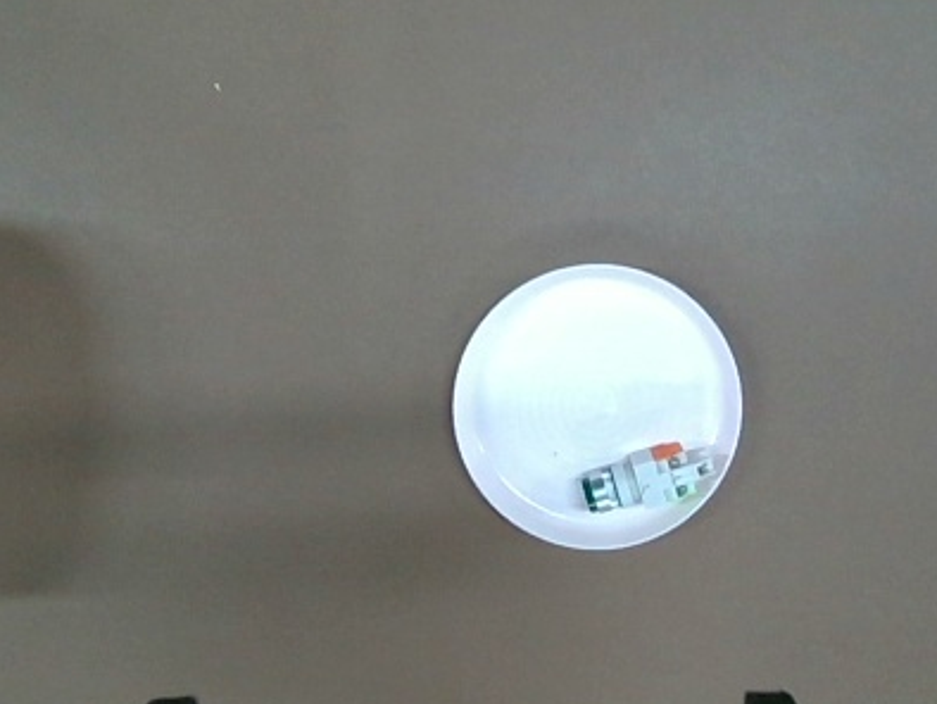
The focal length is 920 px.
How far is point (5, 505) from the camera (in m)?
0.626
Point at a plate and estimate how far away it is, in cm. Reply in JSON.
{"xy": [593, 367], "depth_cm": 60.0}
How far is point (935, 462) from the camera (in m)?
0.602
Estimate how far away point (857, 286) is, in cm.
59.2
